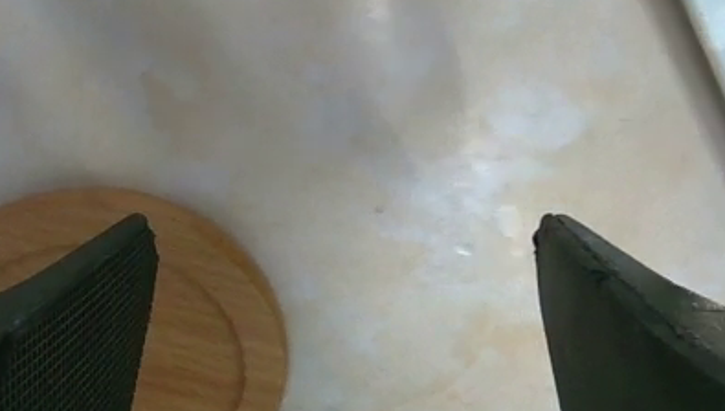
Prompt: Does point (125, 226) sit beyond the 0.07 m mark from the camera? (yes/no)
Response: yes

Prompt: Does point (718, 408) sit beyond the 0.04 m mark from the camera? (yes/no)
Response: yes

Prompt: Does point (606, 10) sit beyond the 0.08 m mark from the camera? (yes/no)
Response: yes

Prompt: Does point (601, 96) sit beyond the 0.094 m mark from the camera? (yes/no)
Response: yes

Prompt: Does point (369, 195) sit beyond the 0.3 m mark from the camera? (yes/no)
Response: no

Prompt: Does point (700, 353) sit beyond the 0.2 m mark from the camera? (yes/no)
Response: no

